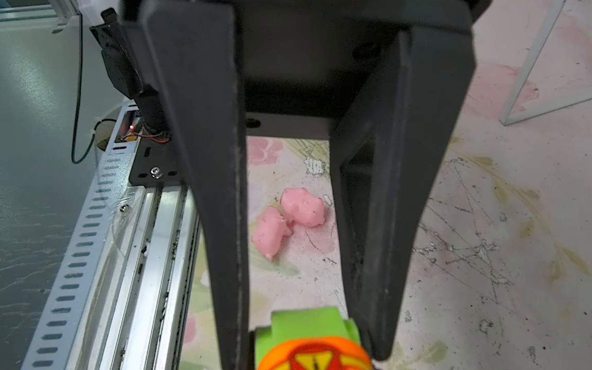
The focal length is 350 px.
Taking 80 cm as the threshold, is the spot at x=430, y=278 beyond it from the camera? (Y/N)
N
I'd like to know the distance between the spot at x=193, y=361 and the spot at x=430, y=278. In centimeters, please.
The distance is about 22.5 cm.
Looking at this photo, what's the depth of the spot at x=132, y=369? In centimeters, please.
Maybe 29.9 cm.
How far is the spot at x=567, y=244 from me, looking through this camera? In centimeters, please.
Close to 32.6 cm.
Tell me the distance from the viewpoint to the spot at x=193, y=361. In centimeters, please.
Around 29.8 cm.
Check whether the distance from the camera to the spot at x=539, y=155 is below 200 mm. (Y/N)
N
